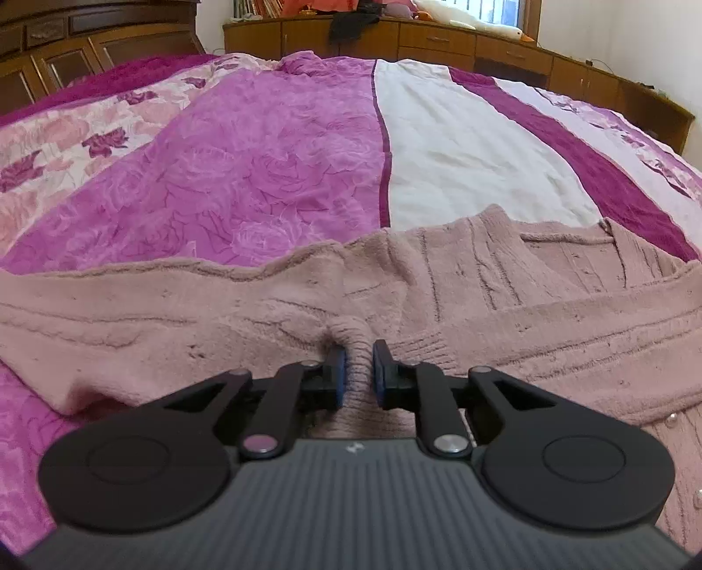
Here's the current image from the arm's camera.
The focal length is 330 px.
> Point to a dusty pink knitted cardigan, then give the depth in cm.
482,285, 21.6 centimeters
